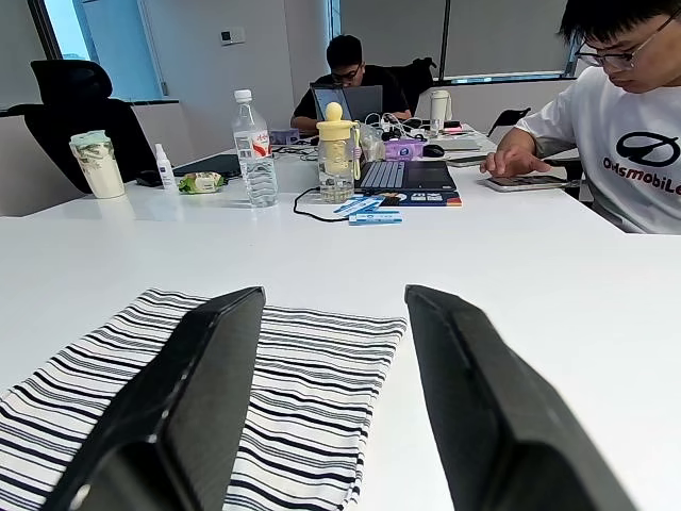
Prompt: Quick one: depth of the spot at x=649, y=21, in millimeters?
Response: 490

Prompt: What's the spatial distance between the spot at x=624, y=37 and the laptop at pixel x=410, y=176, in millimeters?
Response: 464

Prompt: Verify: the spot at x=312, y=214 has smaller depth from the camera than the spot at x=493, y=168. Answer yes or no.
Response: Yes

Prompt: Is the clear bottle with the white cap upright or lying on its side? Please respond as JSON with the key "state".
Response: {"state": "upright"}

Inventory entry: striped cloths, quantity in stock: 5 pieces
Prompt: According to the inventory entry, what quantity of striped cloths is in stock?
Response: 5 pieces

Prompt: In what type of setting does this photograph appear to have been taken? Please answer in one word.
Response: Office

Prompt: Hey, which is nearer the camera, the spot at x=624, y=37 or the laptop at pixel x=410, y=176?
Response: spot at x=624, y=37

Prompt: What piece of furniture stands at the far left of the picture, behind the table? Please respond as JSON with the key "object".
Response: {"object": "office chair"}

